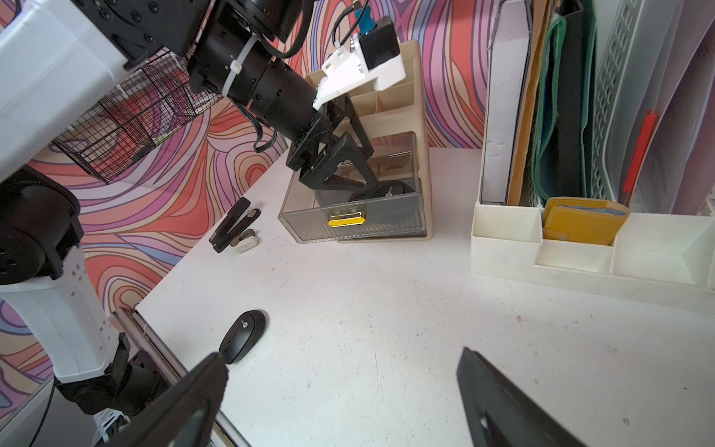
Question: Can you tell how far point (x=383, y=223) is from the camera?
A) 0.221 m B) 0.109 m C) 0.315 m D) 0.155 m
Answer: C

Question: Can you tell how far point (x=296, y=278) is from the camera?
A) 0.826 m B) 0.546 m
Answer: B

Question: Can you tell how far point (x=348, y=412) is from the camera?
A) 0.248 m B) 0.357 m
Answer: B

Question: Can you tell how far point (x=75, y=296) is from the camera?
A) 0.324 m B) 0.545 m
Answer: A

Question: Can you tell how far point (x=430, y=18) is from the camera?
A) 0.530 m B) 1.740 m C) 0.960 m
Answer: A

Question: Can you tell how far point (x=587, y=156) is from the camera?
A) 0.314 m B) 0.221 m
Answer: A

